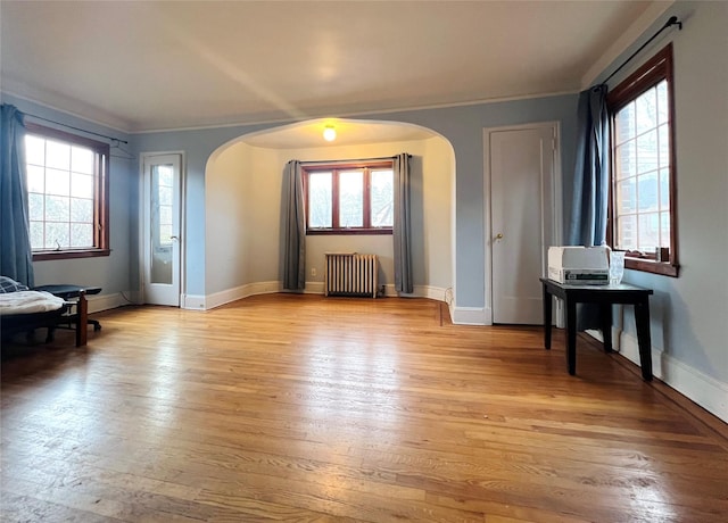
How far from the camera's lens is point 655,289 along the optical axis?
220cm

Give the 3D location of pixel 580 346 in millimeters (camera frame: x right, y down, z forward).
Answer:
(1803, 705, 2836)

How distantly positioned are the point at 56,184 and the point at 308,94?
9.88 feet

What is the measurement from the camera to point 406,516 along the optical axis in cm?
108

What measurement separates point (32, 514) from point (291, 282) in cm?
463

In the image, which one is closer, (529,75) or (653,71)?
(653,71)

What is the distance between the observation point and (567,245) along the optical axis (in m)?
3.12

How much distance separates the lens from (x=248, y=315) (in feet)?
13.3

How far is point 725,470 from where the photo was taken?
1.28 metres

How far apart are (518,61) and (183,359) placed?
357 centimetres

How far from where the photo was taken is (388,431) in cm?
157

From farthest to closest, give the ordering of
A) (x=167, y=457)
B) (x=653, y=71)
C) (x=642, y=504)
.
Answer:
(x=653, y=71)
(x=167, y=457)
(x=642, y=504)

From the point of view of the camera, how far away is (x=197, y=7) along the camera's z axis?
219 centimetres

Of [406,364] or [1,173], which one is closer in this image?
[406,364]

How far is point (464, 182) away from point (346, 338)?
1.98 meters

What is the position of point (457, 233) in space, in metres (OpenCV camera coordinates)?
(0.98, -0.29, 3.56)

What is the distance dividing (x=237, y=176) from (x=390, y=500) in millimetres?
4911

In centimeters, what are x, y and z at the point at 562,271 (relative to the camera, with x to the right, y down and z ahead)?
(139, 7, 238)

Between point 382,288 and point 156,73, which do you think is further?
point 382,288

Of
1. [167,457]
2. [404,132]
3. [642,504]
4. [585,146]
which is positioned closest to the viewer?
[642,504]

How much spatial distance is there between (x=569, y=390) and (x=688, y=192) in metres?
1.30

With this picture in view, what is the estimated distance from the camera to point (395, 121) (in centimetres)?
369

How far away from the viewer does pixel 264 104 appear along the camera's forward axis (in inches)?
147
